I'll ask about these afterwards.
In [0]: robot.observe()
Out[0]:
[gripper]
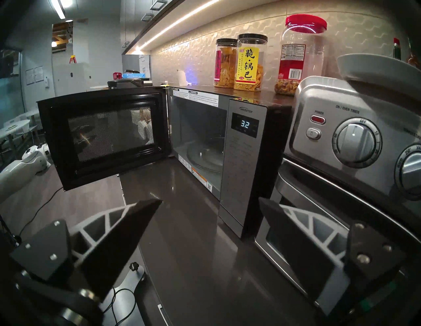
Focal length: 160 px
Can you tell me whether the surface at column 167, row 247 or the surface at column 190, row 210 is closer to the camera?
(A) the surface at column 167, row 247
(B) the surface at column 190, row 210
(A) the surface at column 167, row 247
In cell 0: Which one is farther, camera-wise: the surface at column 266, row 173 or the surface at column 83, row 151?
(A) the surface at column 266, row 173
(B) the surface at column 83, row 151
(B) the surface at column 83, row 151
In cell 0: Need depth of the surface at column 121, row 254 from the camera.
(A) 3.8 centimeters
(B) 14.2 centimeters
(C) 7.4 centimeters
(C) 7.4 centimeters
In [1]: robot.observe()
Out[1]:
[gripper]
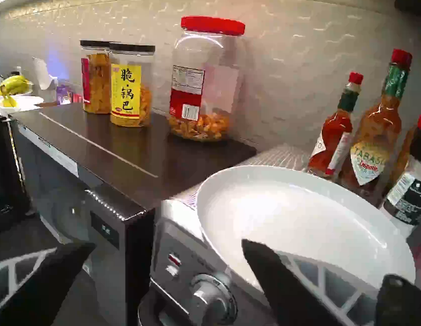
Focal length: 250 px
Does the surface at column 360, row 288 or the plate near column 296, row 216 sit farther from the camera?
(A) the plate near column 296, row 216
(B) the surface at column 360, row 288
(A) the plate near column 296, row 216
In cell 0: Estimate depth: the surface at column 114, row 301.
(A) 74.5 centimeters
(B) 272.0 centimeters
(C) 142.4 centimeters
(A) 74.5 centimeters
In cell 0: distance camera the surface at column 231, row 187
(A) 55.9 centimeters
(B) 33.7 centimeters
(B) 33.7 centimeters
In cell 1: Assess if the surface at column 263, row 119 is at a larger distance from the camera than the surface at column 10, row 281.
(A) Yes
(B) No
(A) Yes
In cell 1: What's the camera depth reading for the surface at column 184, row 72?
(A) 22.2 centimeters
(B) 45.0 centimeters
(B) 45.0 centimeters
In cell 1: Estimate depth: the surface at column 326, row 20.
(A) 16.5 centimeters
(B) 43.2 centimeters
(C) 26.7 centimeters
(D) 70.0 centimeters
(B) 43.2 centimeters
